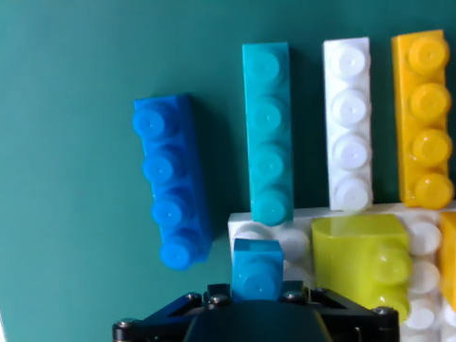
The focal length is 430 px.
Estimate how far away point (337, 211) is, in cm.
32.7
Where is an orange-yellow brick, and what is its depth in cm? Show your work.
Position in the image: (420, 48)
Edges: (419, 32), (426, 207)
Span in pixels = √((426 - 419)² + (207 - 32)²) = 175 px
Actual span ≈ 12.4 cm
Distance from the camera = focal length × actual span / span in pixels = 430 × 12.4 / 175 = 30.5 cm
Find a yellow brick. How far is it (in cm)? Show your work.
Position in the image: (361, 242)
Edges: (316, 272), (410, 265)
Span in pixels = √((410 - 316)² + (272 - 265)²) = 94 px
Actual span ≈ 6.6 cm
Distance from the camera = focal length × actual span / span in pixels = 430 × 6.6 / 94 = 30.2 cm
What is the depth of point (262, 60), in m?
0.27
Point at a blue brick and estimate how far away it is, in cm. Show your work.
Position in the image: (162, 122)
Edges: (158, 98), (187, 266)
Span in pixels = √((187 - 158)² + (266 - 98)²) = 170 px
Actual span ≈ 12.0 cm
Distance from the camera = focal length × actual span / span in pixels = 430 × 12.0 / 170 = 30.4 cm
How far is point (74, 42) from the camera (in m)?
0.33
